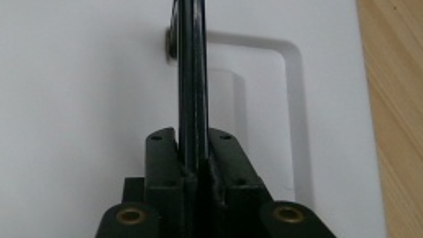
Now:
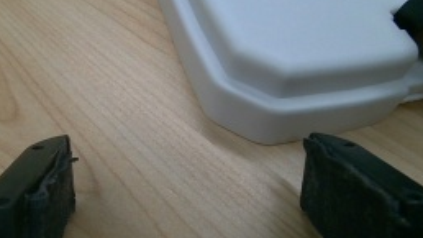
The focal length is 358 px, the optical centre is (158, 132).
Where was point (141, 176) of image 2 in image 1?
out of view
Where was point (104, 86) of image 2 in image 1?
out of view
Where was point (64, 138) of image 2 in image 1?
on the gripper
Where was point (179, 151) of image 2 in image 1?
out of view
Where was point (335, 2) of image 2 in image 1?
out of view
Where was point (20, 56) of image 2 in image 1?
out of view
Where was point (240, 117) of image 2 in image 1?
out of view
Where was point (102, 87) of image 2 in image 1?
out of view
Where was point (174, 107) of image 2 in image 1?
out of view
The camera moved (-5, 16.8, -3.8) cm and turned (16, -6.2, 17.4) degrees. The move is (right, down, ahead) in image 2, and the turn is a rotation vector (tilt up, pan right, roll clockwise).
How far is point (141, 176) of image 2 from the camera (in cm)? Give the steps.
In image 1: out of view, so can't triangulate
Depth by eye ≈ 11.1 cm
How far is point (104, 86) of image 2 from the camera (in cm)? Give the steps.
In image 1: out of view, so can't triangulate
Depth by eye ≈ 12.9 cm
